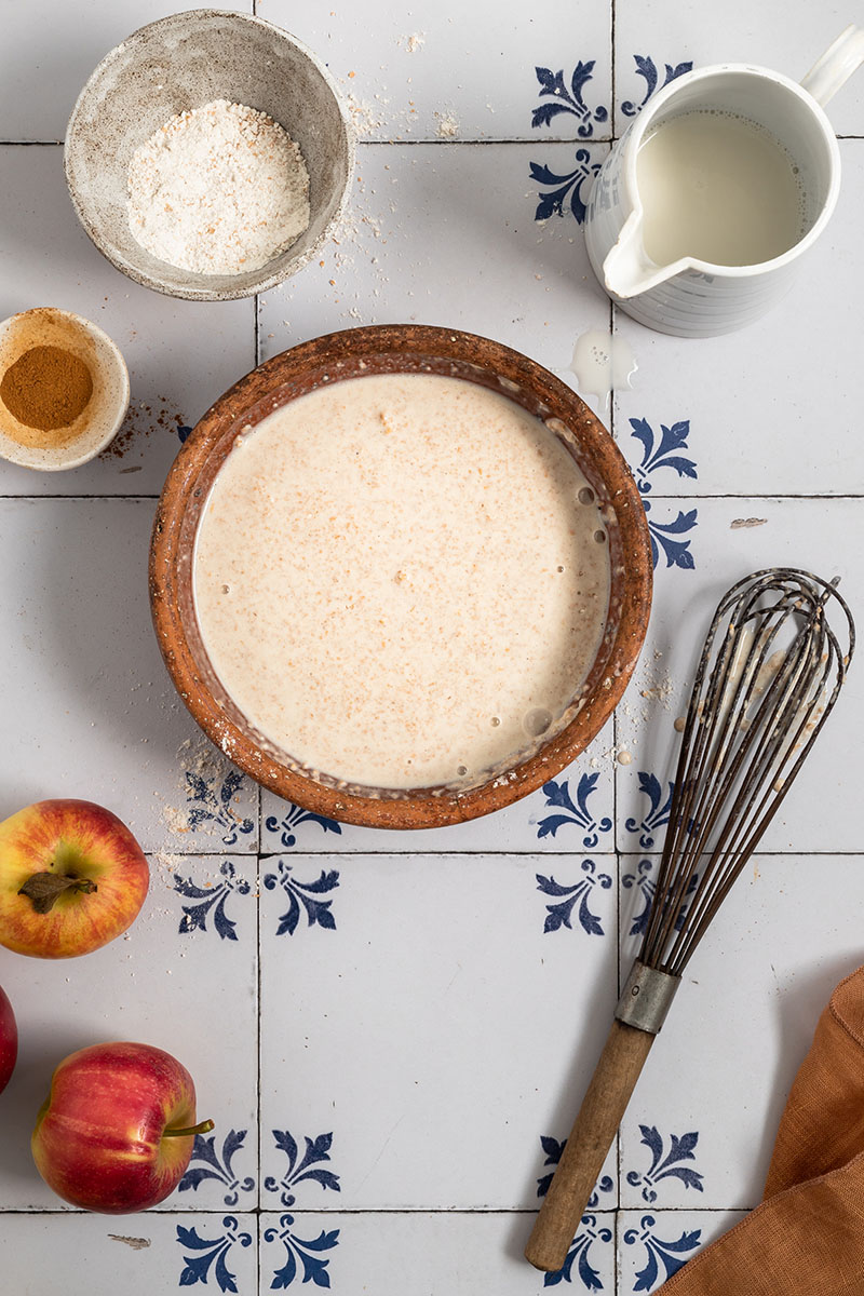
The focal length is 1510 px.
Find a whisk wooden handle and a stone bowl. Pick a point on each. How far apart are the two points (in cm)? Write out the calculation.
Whisk wooden handle: pixel (586, 1146), depth ≈ 63.2 cm
Stone bowl: pixel (364, 363), depth ≈ 60.4 cm
Difference across the image ≈ 33.6 cm
Depth difference = 63.2 - 60.4 = 2.8 cm
Total distance = sqrt(difference across the image^2 + depth difference^2) = sqrt(33.6^2 + 2.8^2) = 33.7 cm
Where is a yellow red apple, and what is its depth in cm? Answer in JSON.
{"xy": [117, 1128], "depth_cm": 60.1}
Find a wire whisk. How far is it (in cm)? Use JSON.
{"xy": [712, 832], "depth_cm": 65.4}
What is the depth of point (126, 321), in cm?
64.7
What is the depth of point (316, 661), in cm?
61.2
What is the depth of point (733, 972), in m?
0.653
